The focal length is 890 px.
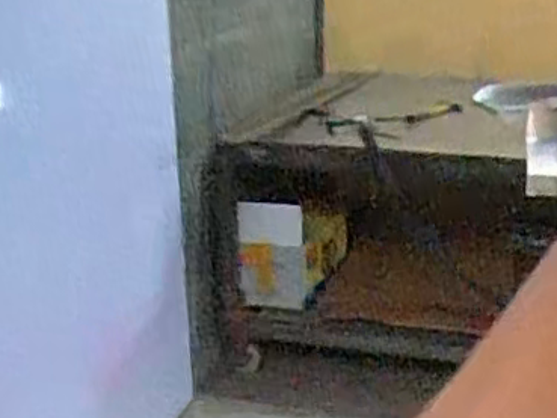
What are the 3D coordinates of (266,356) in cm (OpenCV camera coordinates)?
(-3.6, 44.6, 265.7)

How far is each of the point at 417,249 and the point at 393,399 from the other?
20.49 inches

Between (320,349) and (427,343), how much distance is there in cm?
32.5

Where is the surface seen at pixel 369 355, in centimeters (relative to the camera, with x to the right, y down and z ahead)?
(26.7, 43.1, 258.7)

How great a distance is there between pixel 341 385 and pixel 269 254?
21.08 inches

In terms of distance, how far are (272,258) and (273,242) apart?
1.84 inches

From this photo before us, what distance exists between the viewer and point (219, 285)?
2.385 meters

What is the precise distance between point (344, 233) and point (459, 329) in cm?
45.7

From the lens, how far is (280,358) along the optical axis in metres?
2.702

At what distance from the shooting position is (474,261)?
2.357 m

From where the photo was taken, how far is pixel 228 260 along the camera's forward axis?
2.395m

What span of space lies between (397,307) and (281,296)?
36.7 centimetres

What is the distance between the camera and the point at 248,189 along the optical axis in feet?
7.658

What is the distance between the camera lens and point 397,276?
2.552m

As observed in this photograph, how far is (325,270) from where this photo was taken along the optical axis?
2.535 m

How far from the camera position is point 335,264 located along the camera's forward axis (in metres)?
2.591

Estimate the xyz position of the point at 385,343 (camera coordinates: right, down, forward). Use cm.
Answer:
(31.8, 39.8, 260.5)

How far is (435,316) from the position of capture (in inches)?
102.83
